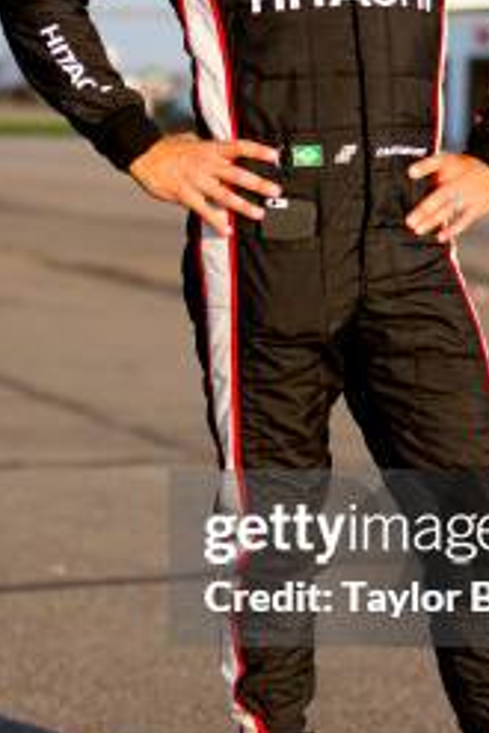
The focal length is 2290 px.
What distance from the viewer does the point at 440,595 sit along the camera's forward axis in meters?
3.90

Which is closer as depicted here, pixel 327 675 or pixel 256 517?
pixel 256 517

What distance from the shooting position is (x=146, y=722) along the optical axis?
200 inches

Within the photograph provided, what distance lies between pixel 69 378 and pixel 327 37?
7.56m

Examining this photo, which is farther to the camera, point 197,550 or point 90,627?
point 90,627

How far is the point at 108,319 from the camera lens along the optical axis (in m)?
14.1

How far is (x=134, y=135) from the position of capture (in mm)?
3807

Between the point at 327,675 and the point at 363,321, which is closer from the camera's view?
the point at 363,321

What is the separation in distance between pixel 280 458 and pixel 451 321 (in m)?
0.37

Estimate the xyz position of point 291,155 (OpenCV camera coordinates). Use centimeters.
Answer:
(8, -34, 369)

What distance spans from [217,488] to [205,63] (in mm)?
733

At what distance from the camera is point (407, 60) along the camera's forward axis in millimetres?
3720

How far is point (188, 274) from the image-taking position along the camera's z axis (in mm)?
3853

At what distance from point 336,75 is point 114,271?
45.5ft

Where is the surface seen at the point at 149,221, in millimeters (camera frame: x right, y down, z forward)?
(-989, -1515, 23819)

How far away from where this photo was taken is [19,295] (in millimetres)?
15426

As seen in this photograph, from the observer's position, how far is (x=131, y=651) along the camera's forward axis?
5.75 meters

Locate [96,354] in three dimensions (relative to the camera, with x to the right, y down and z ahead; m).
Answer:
(-0.79, -0.06, 12.19)

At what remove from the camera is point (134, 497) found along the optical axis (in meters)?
7.92

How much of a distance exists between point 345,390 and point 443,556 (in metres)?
0.33

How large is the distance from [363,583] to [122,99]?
115 centimetres
